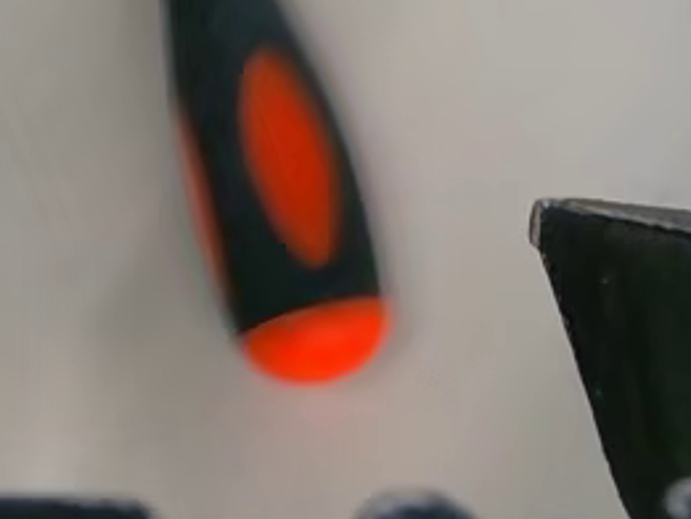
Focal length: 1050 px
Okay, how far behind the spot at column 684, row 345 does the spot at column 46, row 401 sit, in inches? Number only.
2.7
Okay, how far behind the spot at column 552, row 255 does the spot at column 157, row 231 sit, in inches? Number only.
2.1
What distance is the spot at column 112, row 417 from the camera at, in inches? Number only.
6.2
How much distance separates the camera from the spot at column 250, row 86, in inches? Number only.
6.1
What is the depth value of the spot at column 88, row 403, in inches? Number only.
6.2
